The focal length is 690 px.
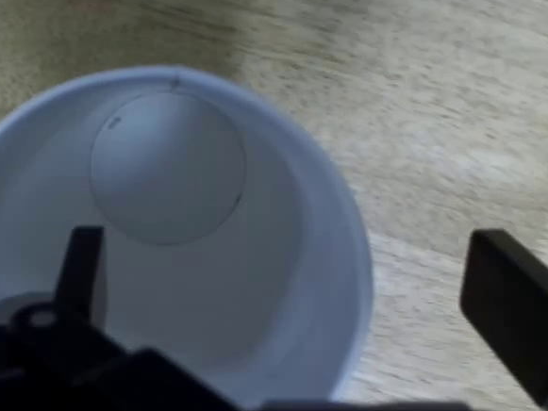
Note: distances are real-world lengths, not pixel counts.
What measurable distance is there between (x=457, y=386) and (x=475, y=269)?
15.3 centimetres

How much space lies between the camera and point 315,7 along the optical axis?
0.258 m

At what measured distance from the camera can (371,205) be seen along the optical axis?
0.920 ft

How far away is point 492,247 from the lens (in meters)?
0.159

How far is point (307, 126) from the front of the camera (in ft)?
0.879

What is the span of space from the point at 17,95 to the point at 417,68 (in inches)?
5.97

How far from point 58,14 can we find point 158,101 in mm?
50

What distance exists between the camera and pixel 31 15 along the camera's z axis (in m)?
0.245

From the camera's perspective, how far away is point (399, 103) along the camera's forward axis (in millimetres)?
271

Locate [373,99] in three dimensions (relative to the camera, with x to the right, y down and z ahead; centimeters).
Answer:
(3.6, -4.0, 27.0)

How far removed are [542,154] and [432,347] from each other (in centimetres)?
8.7

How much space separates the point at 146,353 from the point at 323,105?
18.3 cm

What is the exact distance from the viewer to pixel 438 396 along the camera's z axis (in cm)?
30.4

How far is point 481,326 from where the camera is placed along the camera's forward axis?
0.165 metres

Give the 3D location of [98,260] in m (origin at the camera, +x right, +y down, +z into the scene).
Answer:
(-0.035, 0.011, 0.136)

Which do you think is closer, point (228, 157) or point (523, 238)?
point (228, 157)

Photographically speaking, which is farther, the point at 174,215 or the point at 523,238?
the point at 523,238

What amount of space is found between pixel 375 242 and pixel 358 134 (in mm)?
44

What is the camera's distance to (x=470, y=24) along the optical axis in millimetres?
267

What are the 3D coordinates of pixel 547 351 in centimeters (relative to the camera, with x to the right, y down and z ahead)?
(5.0, 2.7, 14.1)

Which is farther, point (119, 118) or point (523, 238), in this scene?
point (523, 238)
